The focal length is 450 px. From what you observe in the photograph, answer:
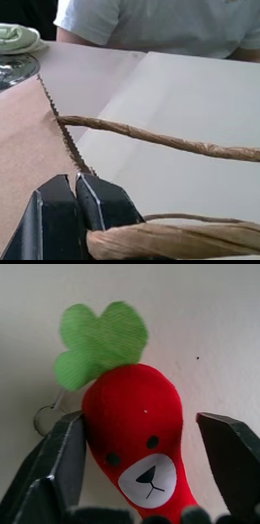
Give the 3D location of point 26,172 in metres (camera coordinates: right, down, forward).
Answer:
(-0.030, 0.013, 0.127)

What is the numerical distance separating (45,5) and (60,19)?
89 millimetres

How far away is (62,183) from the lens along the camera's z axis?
9.0cm

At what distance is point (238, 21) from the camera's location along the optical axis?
0.98 m

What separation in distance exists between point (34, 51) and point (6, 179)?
2.054ft

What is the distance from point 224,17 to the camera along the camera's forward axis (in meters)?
0.96

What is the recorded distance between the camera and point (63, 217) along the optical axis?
0.232 feet

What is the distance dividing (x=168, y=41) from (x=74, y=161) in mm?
846

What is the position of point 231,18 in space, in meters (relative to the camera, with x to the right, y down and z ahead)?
(0.198, -0.224, 0.972)

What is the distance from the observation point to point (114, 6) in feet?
2.85

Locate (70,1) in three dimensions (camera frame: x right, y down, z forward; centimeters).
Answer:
(-11.2, -23.9, 83.9)

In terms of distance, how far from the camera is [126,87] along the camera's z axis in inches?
22.86

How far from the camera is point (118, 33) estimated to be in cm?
90.9

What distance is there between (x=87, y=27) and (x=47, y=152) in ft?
2.46

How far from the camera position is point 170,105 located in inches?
21.22

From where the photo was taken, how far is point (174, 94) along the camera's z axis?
56.6 cm

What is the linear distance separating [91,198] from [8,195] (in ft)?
0.17

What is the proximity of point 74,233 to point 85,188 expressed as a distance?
0.059ft
